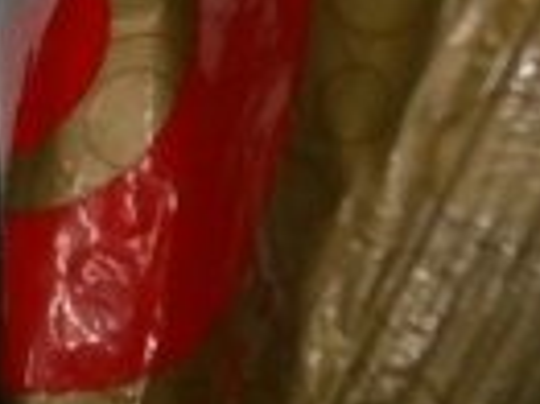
sensor-to-point at column 257, row 373 distance ... 6.4cm
the gold bag at column 434, row 171 range from camera ... 5.8cm
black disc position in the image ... not visible
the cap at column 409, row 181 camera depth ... not found
